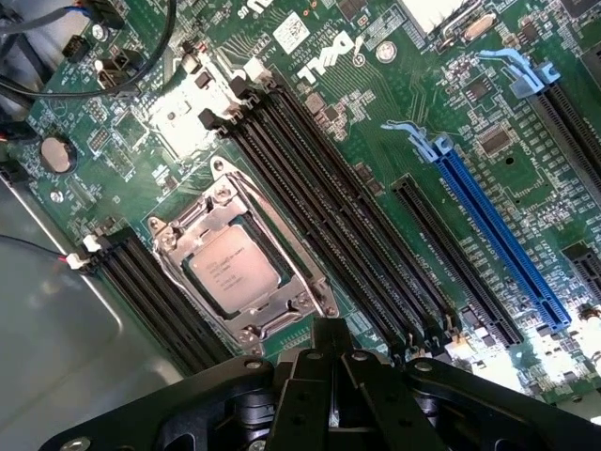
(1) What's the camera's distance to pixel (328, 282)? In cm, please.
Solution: The depth is 18.7 cm.
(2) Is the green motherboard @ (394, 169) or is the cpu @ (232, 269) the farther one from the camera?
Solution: The cpu lies farther out.
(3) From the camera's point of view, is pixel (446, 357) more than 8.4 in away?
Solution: no
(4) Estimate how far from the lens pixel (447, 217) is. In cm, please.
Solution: Approximately 16.5 cm.
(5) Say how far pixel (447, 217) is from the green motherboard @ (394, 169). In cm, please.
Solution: Straight line: 3.2 cm.
